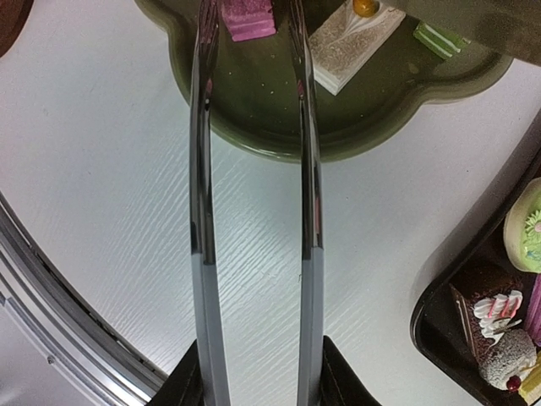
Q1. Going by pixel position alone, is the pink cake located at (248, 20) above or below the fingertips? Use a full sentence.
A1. The pink cake located at (248, 20) appears above the fingertips in the photo.

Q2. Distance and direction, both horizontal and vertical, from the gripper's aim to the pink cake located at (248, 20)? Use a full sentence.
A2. In the wrist camera view, aligning the jaws with the pink cake located at (248, 20) takes a move of 7 millimetres left and 117 millimetres up.

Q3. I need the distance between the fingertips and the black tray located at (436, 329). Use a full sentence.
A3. From the end effector fingertips to the black tray it is 161 millimetres.

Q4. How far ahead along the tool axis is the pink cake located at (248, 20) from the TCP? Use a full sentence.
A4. The remaining forward travel before the fingers are even with the pink cake located at (248, 20) is 108 millimetres.

